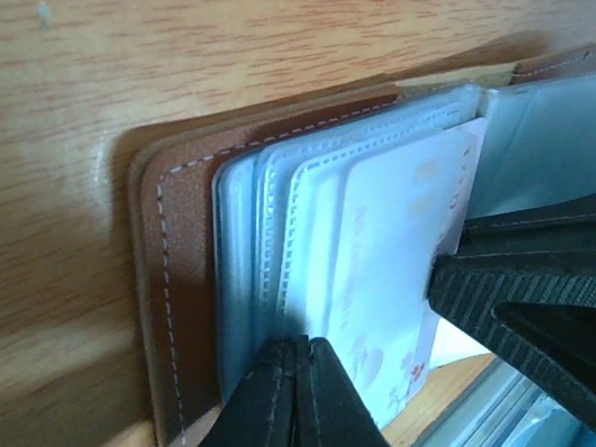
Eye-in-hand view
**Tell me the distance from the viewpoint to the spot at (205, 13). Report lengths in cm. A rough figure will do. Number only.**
7

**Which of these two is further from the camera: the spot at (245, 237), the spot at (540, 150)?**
spot at (540, 150)

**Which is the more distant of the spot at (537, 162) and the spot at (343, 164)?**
spot at (537, 162)

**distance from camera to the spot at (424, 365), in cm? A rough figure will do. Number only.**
15

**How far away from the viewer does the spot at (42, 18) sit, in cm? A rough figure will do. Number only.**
5

